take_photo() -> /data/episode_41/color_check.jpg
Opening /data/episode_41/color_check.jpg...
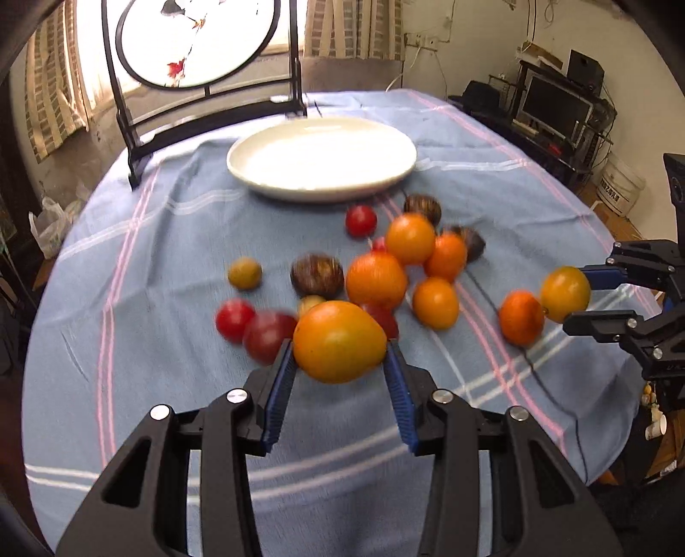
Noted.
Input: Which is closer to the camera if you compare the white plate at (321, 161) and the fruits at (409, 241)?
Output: the fruits
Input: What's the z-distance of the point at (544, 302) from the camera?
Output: approximately 12.9 centimetres
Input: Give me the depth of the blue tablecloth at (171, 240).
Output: approximately 24.7 centimetres
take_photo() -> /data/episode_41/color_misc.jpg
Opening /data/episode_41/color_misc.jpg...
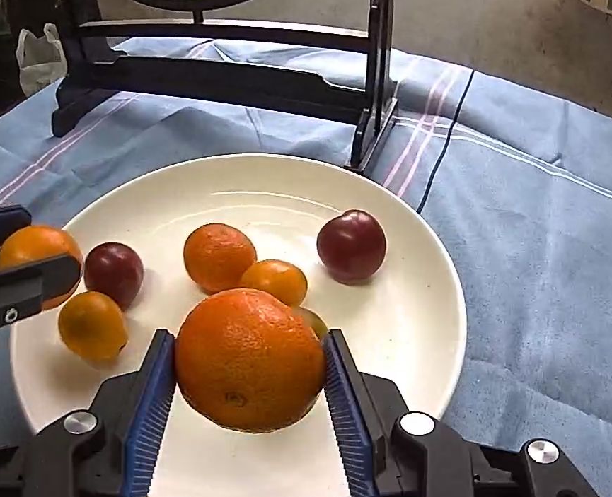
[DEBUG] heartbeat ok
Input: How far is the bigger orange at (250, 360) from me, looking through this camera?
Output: approximately 10.5 centimetres
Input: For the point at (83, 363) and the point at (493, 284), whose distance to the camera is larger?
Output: the point at (493, 284)
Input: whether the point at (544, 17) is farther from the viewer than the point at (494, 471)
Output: yes
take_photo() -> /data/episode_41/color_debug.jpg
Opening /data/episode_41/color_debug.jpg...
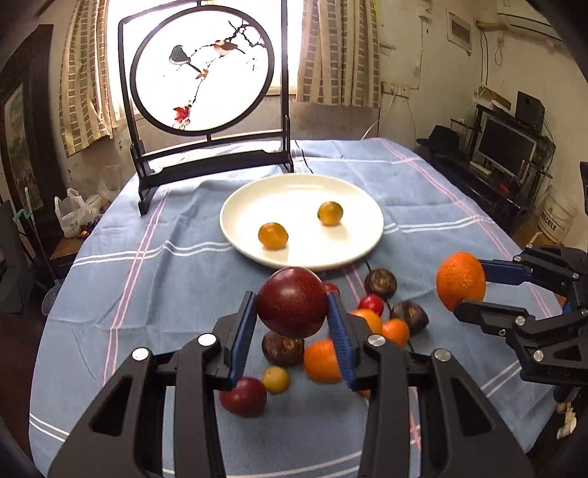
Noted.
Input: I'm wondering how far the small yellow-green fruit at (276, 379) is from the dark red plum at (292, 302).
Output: approximately 11.5 centimetres
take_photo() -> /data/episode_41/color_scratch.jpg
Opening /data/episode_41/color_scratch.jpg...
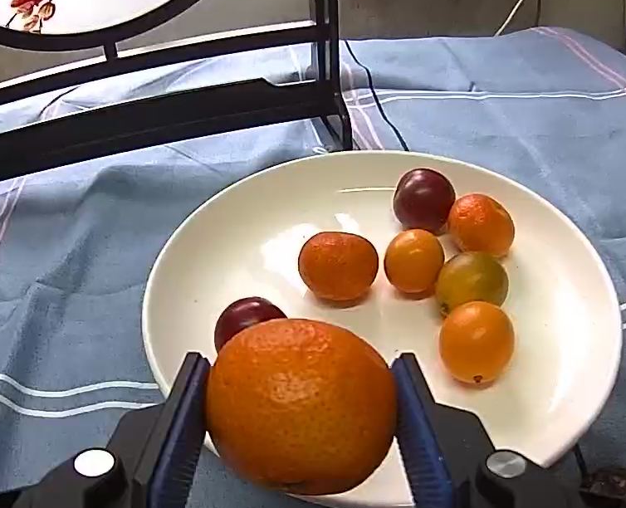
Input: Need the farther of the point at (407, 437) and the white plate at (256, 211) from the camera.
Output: the white plate at (256, 211)
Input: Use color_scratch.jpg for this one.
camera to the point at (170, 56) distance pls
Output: approximately 36.1 centimetres
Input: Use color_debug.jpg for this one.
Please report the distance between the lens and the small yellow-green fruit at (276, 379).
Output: approximately 17.3 centimetres
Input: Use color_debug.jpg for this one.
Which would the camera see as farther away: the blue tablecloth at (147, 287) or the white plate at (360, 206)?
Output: the white plate
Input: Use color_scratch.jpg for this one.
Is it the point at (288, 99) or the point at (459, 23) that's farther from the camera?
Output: the point at (459, 23)
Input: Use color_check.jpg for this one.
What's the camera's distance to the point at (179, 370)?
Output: approximately 16.4 centimetres
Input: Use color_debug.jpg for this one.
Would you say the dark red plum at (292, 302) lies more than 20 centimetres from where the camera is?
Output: no
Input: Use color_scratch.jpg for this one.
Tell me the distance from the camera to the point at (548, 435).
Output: approximately 19.7 centimetres
